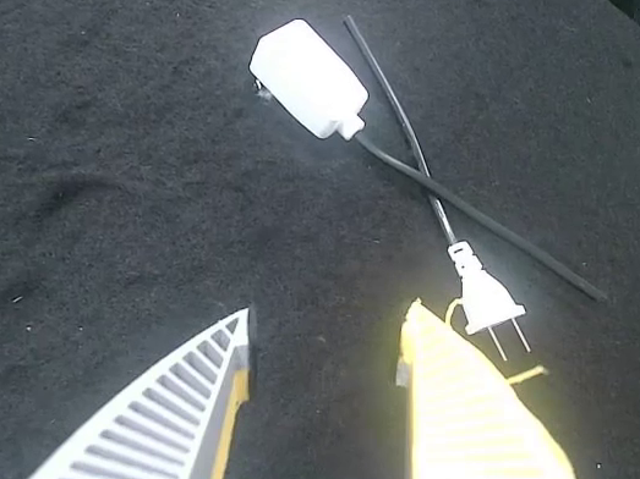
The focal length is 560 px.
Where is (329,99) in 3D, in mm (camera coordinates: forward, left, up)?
(246, -4, 62)

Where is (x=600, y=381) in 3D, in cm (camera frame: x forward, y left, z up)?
(24.3, -12.1, -6.2)

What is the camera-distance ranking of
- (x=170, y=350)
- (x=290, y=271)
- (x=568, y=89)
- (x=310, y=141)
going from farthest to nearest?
(x=568, y=89) > (x=310, y=141) > (x=290, y=271) > (x=170, y=350)

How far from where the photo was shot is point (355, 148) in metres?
0.268

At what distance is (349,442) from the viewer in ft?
0.659

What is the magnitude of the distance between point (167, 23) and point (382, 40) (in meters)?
0.115

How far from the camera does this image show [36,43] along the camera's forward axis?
0.244 m

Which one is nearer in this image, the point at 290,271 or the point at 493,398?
the point at 493,398

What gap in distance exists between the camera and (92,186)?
22.0cm

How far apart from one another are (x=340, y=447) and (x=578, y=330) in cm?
12.6

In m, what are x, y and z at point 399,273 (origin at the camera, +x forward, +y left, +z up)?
(0.242, -0.035, -0.015)

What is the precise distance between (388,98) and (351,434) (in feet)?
0.557

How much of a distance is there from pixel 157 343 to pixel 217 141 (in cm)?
9.6

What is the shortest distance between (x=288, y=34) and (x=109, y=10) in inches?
3.44

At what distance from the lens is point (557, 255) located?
0.891 ft

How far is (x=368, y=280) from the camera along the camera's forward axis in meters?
0.236

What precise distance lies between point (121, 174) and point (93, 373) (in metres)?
0.082

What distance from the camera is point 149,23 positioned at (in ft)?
0.875

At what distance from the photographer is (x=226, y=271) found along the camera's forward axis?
21.9 cm

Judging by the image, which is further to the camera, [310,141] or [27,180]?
[310,141]

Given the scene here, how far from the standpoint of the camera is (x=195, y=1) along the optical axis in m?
0.282

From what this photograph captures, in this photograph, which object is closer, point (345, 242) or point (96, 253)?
point (96, 253)

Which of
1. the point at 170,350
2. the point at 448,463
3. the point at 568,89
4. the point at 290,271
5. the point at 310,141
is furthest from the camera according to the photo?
the point at 568,89
